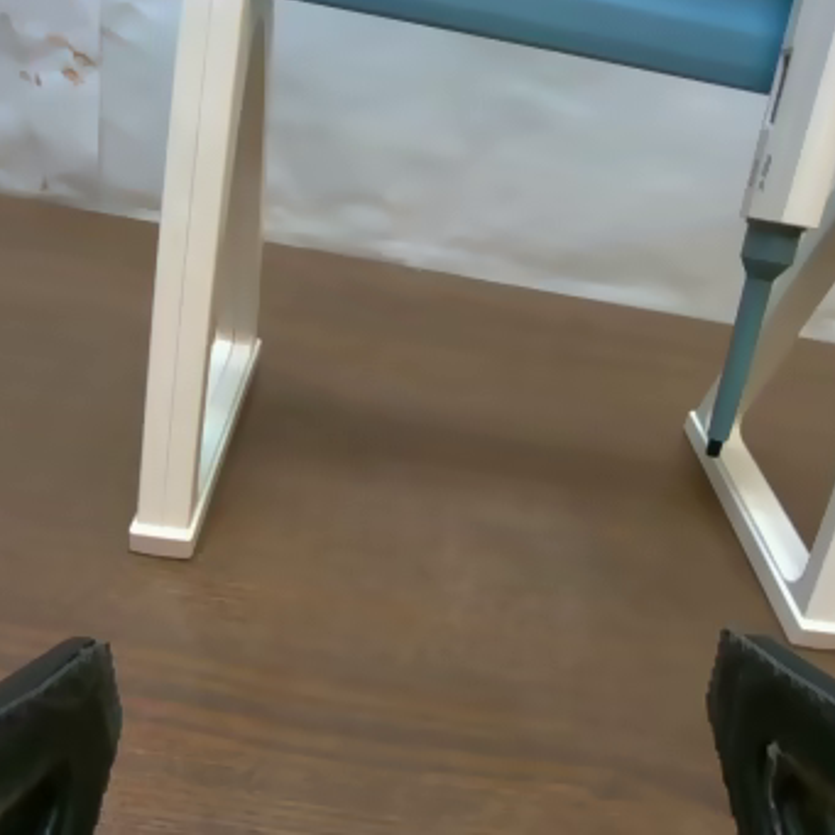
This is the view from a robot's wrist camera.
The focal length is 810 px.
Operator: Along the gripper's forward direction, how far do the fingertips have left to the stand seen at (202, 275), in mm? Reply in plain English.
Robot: The fingertips would draw even with the stand seen at (202, 275) after a forward move of 211 millimetres.
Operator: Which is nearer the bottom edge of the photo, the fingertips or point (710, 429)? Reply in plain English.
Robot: The fingertips are closer to the bottom edge than point (710, 429).
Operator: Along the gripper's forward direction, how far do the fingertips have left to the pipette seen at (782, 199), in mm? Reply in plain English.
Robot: The fingertips would draw even with the pipette seen at (782, 199) after a forward move of 203 millimetres.
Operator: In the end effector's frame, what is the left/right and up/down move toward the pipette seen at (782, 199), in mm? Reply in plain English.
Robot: In the plane perpendicular to the gripper's axis, the tool must move to align with the pipette seen at (782, 199) by 119 millimetres to the right and 8 millimetres up.
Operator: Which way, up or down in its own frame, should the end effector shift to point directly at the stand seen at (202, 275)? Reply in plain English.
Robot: To aim directly at the stand seen at (202, 275), the end effector must shift, in its own frame, down.
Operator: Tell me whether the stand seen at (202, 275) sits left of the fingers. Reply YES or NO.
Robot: YES
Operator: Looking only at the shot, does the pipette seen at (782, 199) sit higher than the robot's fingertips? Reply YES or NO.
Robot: YES.
